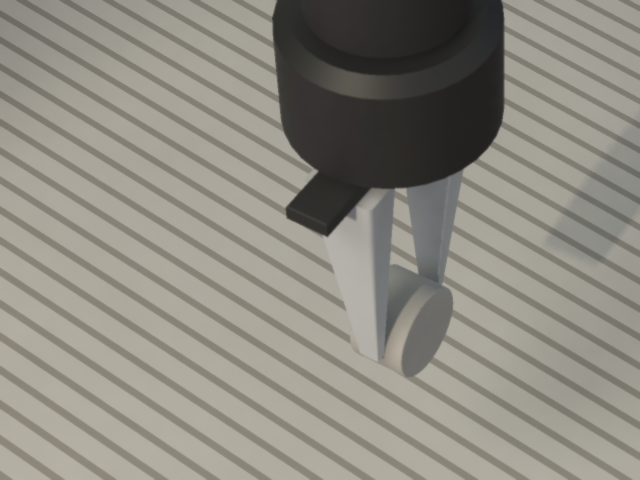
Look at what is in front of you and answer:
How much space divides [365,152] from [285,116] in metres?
0.033

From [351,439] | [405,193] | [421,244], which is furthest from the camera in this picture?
[405,193]

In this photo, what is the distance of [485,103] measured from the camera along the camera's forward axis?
718mm

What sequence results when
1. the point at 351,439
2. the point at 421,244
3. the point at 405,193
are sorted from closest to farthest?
the point at 421,244, the point at 351,439, the point at 405,193

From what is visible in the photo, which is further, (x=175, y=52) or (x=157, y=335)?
(x=175, y=52)

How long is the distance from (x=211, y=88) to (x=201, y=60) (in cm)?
1.8

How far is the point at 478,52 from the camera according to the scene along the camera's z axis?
2.309 ft

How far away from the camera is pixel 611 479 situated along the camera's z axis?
905mm

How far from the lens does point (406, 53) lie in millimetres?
696

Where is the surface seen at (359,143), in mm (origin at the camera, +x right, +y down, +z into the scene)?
(12, -29, 712)

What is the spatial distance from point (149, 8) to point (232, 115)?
7.7cm

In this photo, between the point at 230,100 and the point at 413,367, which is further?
the point at 230,100

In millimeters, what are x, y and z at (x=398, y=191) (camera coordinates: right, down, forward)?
(33, -20, 1000)

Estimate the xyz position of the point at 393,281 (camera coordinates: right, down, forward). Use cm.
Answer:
(2.5, 1.4, 81.5)

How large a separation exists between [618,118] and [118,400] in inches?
10.23

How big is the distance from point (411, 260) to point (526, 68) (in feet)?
0.408

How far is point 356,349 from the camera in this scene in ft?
2.698

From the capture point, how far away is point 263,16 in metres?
1.067

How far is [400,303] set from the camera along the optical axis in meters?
0.809

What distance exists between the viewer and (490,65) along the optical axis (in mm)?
710

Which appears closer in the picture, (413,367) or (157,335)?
(413,367)

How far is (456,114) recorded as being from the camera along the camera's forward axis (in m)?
0.709

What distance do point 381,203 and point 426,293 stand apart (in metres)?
0.080
